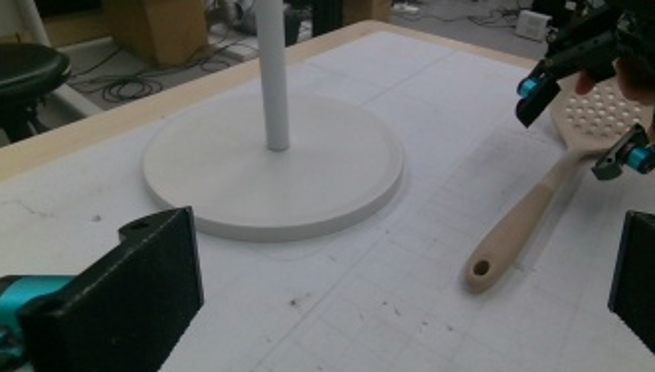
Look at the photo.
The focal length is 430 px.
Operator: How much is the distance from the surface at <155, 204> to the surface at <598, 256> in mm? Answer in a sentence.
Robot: The actual distance between the surface at <155, 204> and the surface at <598, 256> is close to 317 millimetres.
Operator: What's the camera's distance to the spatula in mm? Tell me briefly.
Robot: The camera is separated from the spatula by 289 millimetres.
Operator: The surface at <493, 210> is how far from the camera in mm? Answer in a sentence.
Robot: The camera is separated from the surface at <493, 210> by 323 millimetres.
